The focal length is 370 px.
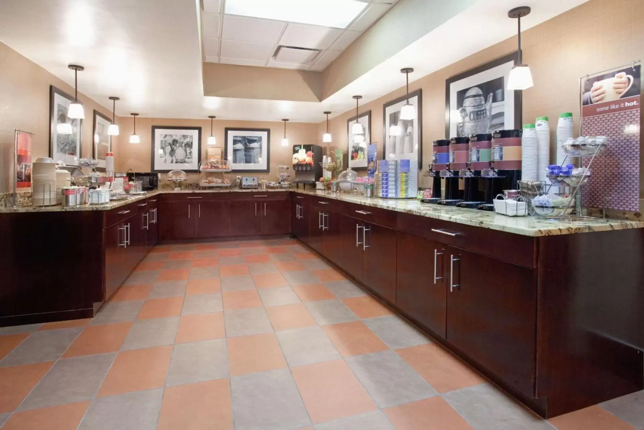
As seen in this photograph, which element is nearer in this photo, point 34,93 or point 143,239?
point 34,93

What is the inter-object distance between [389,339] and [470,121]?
204cm

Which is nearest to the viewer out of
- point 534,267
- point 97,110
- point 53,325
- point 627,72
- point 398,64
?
point 534,267

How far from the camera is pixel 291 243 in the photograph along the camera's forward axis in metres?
6.45

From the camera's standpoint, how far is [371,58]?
3836mm

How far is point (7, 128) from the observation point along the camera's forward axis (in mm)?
3229

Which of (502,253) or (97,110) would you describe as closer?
(502,253)

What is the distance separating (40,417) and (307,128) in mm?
6768

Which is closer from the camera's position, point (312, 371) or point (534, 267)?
point (534, 267)

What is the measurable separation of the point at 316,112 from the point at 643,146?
5115 millimetres

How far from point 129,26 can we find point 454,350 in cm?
334

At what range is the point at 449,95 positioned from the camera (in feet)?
11.8

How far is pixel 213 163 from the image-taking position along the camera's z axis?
23.5ft

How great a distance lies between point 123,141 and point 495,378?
7.13m

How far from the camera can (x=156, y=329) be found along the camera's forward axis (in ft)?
9.06

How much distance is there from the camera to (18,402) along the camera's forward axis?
5.97 feet

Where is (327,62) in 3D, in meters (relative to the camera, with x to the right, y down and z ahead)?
(0.08, -2.13, 5.14)

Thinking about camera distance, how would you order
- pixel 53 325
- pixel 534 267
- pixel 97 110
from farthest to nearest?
pixel 97 110 → pixel 53 325 → pixel 534 267

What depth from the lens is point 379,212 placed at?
327 cm

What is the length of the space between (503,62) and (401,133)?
5.25 ft

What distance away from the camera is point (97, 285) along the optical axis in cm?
305

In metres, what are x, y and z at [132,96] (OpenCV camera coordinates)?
(-2.72, -1.70, 5.29)

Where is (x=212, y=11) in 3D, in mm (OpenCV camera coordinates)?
(-1069, -1991, 3609)
